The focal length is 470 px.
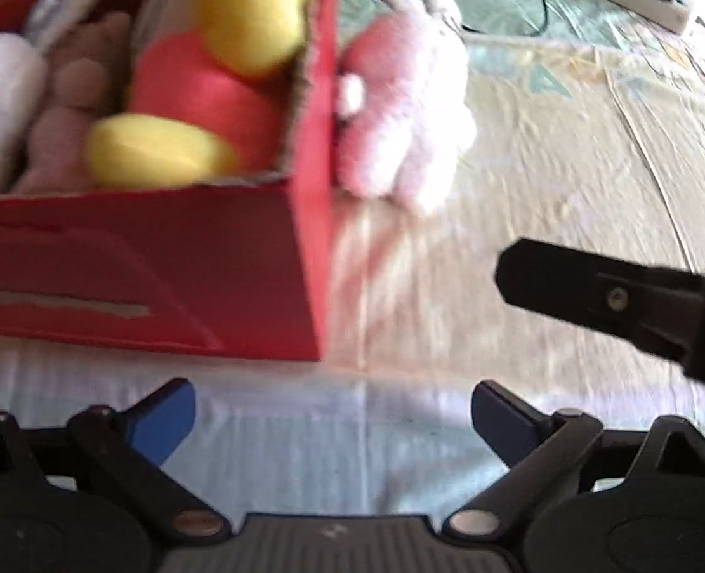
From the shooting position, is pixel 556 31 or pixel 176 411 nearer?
pixel 176 411

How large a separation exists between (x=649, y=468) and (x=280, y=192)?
0.327 feet

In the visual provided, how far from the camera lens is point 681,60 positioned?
1.165ft

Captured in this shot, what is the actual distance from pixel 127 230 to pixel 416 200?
163mm

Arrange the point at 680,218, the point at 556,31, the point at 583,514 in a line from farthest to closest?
the point at 556,31 > the point at 680,218 > the point at 583,514

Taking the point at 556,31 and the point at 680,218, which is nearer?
the point at 680,218

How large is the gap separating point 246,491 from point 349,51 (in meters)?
0.24

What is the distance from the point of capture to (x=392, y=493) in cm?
19.3

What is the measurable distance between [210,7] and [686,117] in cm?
38.4

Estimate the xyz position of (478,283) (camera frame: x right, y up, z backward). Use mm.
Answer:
(66, 1, -242)

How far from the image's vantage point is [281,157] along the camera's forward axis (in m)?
0.11

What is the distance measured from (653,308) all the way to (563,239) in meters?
0.18

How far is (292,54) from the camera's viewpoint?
0.14 meters

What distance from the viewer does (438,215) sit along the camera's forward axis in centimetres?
26.1

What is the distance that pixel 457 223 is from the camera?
25.9 cm

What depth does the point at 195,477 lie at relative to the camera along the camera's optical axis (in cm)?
19.5

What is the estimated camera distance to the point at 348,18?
1.179ft

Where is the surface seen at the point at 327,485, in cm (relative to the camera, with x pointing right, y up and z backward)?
(-1.0, -8.8, -19.5)

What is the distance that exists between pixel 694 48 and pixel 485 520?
556mm

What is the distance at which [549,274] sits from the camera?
0.354ft

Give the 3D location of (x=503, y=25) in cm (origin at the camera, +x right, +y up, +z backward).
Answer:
(13.6, 23.1, -35.9)

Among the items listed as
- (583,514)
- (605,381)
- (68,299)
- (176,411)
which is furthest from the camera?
(605,381)
